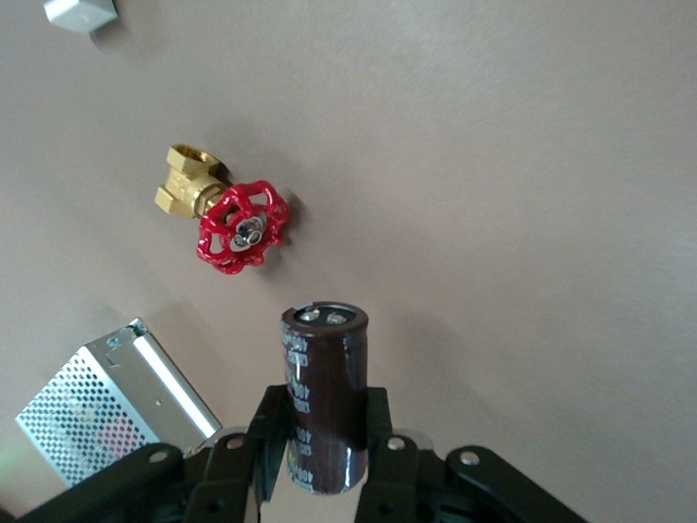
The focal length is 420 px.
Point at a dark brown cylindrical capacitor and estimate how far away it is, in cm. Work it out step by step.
Position in the image: (323, 392)
Opposite edges: (324, 302), (324, 494)
Size in the image = 494 - 302 = 192 px
Real size: about 6.7 cm
Distance = focal length * real size / size in the image = 420 * 6.7 / 192 = 14.7 cm
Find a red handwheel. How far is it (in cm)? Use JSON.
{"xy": [223, 213], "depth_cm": 19.4}
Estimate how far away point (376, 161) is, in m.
0.211
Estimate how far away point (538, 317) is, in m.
0.205
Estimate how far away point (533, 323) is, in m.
0.206
